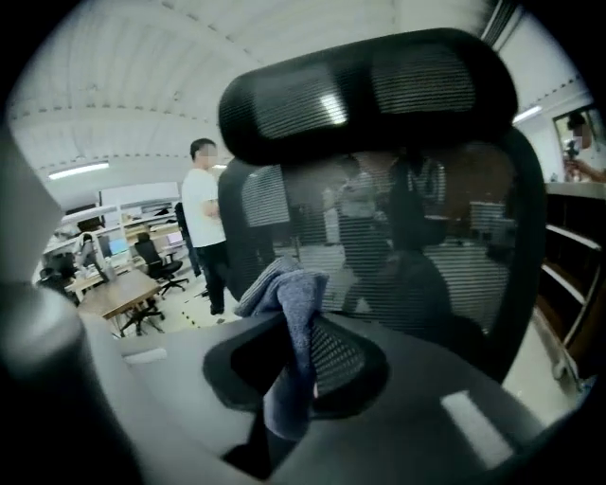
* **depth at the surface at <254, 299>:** 97 millimetres
